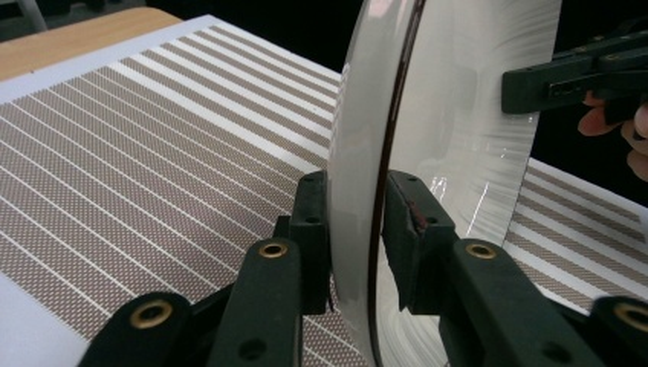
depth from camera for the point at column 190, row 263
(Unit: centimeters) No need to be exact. It's 19 cm away.
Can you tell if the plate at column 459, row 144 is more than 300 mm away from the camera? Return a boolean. false
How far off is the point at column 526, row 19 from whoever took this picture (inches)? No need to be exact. Its depth is about 7 in.
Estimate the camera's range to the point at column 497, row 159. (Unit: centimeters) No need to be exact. It's about 20 cm away.
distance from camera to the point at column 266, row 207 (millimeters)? 220 mm.
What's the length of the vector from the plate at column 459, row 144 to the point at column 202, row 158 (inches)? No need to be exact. roughly 7 in
